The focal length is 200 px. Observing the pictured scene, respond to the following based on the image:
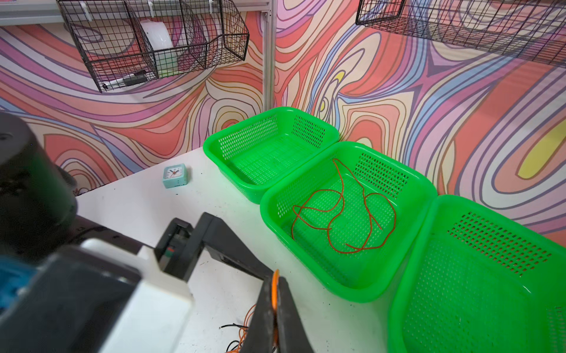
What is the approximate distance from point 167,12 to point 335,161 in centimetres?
57.1

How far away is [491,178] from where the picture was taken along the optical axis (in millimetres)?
411

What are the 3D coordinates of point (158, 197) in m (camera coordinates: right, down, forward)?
(-0.313, 0.056, 0.547)

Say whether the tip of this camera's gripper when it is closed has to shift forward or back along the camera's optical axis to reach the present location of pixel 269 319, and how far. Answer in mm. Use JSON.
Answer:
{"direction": "back", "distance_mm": 26}

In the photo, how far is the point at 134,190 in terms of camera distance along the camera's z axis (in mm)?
565

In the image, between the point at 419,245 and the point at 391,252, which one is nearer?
the point at 419,245

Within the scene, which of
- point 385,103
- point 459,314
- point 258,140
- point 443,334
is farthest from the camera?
point 258,140

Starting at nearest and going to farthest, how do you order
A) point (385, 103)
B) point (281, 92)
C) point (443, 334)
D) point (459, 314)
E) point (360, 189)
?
1. point (443, 334)
2. point (459, 314)
3. point (385, 103)
4. point (360, 189)
5. point (281, 92)

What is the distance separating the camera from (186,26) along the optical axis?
1.806 ft

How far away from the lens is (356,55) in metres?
0.53

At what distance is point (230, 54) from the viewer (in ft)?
2.03

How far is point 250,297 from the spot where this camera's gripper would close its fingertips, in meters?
0.33

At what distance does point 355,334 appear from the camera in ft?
1.12

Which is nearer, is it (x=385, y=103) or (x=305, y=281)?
(x=305, y=281)

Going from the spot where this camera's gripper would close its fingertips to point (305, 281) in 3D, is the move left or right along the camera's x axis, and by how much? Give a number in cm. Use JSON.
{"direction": "right", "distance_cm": 6.8}

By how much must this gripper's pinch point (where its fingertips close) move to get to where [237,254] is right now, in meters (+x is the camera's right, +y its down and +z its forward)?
(-0.025, 0.006, 0.058)

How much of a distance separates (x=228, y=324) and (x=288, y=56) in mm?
755

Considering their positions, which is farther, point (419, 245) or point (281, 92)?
point (281, 92)

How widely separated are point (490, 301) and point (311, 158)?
43.3 cm

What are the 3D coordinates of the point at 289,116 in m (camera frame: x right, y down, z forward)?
(0.063, -0.203, 0.730)

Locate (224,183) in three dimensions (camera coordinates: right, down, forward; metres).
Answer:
(-0.142, 0.021, 0.589)

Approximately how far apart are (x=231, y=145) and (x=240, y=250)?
20.24 inches

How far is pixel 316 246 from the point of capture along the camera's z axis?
0.45 metres

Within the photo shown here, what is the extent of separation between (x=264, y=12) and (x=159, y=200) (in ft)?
2.15

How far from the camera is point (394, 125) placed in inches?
20.49

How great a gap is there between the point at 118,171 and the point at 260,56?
2.045 ft

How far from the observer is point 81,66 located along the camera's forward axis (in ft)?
1.57
